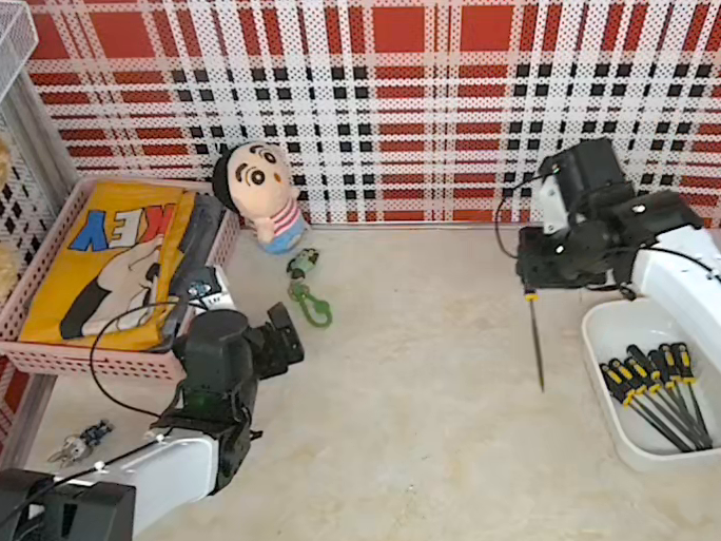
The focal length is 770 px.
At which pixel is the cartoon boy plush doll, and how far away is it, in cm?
(259, 181), 110.2 cm
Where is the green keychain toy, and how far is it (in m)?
(318, 311), 1.140 m
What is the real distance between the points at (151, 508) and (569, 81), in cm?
80.4
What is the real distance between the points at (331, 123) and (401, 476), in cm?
52.4
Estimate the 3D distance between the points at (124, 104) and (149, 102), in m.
0.037
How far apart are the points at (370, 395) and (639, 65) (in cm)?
58.6
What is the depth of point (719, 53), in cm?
105.0
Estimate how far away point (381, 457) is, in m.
0.987
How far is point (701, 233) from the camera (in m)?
0.664
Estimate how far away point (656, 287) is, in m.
0.670
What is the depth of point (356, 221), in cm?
129.9
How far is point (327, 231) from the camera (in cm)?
127.7
